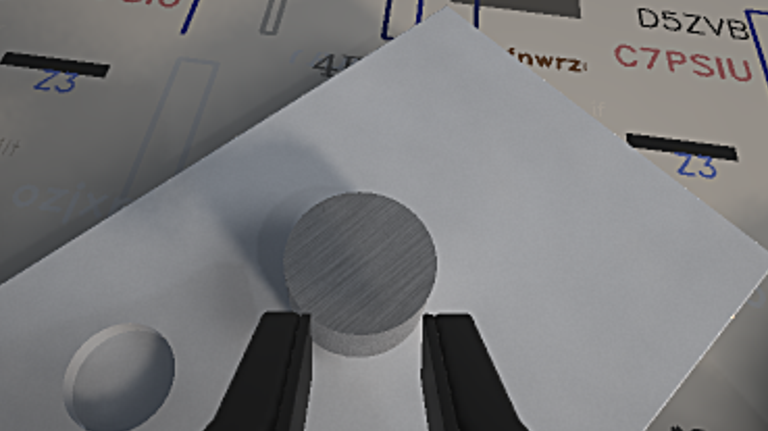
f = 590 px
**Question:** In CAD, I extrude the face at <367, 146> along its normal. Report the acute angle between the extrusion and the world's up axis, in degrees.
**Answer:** Approximately 0 deg.

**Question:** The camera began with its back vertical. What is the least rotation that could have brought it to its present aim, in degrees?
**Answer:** Approximately 62 deg.

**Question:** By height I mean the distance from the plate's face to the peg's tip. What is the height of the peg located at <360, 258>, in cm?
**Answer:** Approximately 2.0 cm.

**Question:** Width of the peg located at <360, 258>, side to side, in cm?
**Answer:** Approximately 3.8 cm.

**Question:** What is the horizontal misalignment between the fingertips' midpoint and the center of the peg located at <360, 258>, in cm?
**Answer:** Approximately 2.6 cm.

